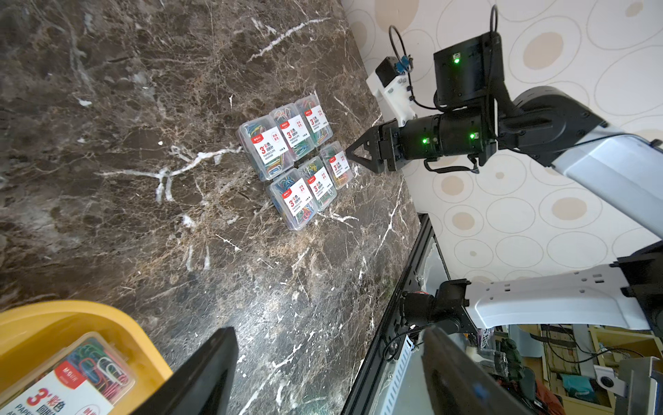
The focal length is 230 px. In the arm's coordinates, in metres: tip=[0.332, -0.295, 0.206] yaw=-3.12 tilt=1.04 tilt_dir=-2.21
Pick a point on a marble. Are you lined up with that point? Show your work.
Marble: pixel (141, 223)
Where the gripper would land, going straight down: (183, 303)
Error right in the picture ≈ -0.044 m
Error up in the picture ≈ 0.067 m
Picture right, in the arm's axes = (cos(yaw), sin(yaw)) = (cos(-3.12), sin(-3.12)) = (-1.000, -0.022)
Picture up, in the arm's axes = (-sin(yaw), cos(yaw)) = (0.022, -1.000)
Move = error right × picture right + error up × picture up = -0.044 × (-1.000, -0.022) + 0.067 × (0.022, -1.000) = (0.045, -0.066) m
Target = tip + move = (0.332, -0.295) + (0.045, -0.066) = (0.377, -0.361) m
Distance to move = √(0.045² + (-0.066)²) = 0.080 m
Lined up (within 0.02 m)? 0.080 ≥ 0.02, so no
